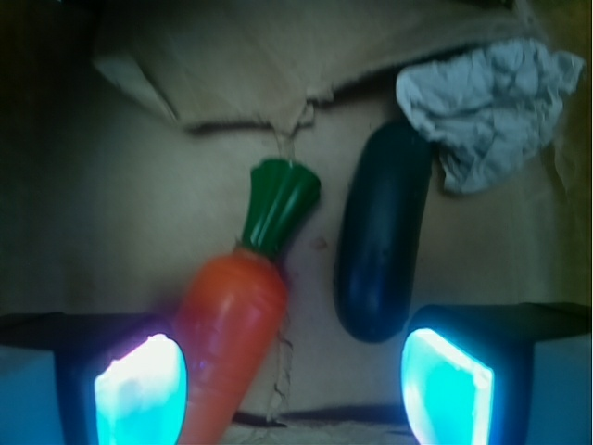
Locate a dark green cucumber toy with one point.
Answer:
[377, 242]

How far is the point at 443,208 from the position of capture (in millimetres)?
111

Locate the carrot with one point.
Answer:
(233, 324)

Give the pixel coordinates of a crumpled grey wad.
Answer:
[487, 94]
